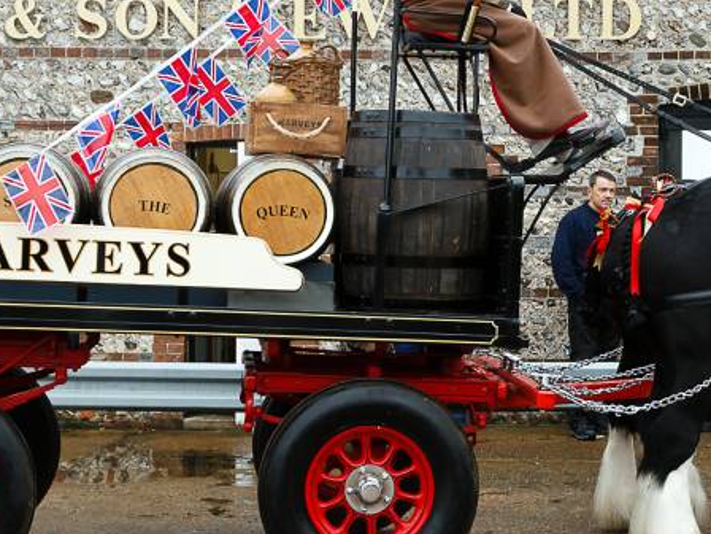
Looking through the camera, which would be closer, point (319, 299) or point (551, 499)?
point (319, 299)

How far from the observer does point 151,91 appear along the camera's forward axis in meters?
12.2

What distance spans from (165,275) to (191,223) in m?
0.25

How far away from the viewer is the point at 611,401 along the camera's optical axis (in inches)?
279

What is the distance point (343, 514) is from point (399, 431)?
462 millimetres

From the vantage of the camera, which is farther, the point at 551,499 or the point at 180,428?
the point at 180,428

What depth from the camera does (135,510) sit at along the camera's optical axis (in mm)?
8517

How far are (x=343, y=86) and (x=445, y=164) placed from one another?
5.92 m

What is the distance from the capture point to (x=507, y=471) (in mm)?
9744

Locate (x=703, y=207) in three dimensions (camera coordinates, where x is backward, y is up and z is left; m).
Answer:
(-6.79, 0.26, -1.54)

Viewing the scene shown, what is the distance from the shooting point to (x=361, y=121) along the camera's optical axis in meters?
6.58

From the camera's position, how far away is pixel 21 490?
6260mm

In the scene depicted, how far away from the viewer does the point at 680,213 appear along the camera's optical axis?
6786 millimetres

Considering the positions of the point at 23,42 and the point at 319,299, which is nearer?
the point at 319,299

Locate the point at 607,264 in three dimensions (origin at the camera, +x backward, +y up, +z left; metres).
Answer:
(-6.97, 0.01, -1.14)

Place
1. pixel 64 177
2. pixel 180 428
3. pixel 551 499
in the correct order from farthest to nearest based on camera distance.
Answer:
pixel 180 428
pixel 551 499
pixel 64 177

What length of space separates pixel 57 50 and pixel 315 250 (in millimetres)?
6496

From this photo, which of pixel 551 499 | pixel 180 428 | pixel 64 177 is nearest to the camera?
pixel 64 177

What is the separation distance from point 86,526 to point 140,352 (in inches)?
169

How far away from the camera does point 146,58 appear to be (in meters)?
12.2

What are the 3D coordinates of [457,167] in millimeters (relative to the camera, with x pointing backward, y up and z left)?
(-6455, 413, -426)

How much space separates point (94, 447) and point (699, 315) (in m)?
5.50

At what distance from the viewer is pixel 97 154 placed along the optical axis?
6.46 meters
